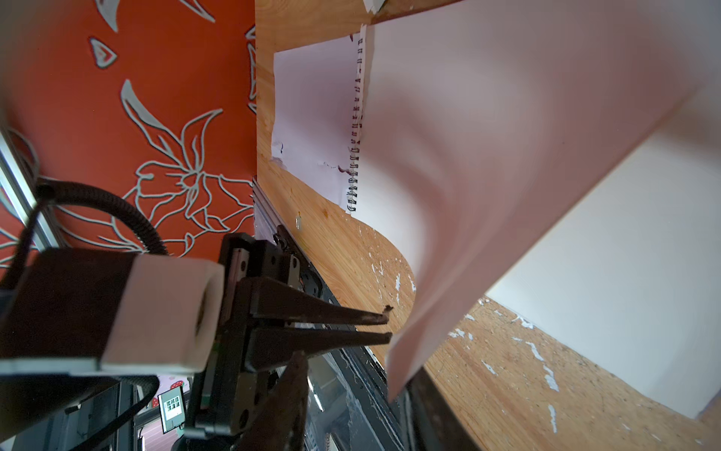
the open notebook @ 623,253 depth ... 0.136 meters
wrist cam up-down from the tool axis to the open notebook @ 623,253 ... 0.012 meters up
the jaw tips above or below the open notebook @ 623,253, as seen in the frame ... below
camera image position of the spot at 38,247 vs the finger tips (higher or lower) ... higher
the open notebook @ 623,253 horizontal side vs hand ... right
